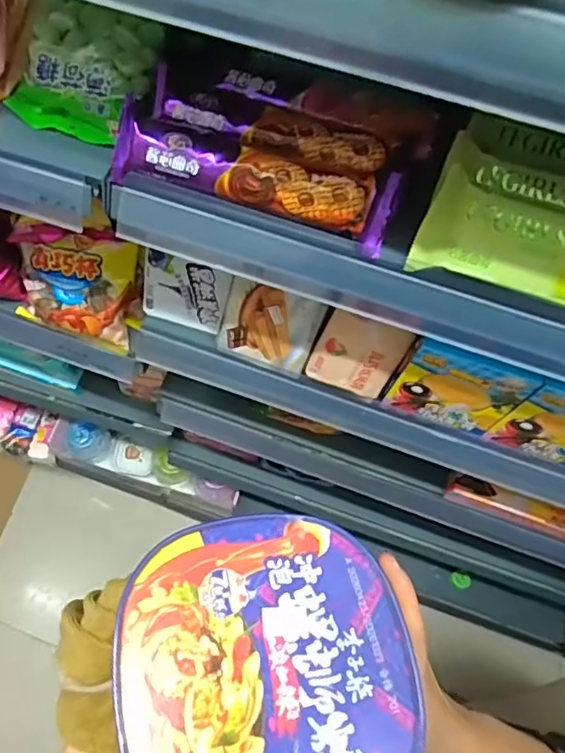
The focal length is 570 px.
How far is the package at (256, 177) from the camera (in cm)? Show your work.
Edges: (116, 139), (392, 214)
Physical size ≈ 21.6 cm
Size in pixels = sqrt((392 - 116)^2 + (214 - 139)^2) = 286 px
Distance from the camera = focal length * physical size / size in pixels = 570 * 21.6 / 286 = 43.0 cm
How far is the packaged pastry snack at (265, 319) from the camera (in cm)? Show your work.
Edges: (224, 311), (314, 340)
Physical size ≈ 10.3 cm
Size in pixels = sqrt((314 - 224)^2 + (340 - 311)^2) = 95 px
Distance from the camera = focal length * physical size / size in pixels = 570 * 10.3 / 95 = 61.8 cm
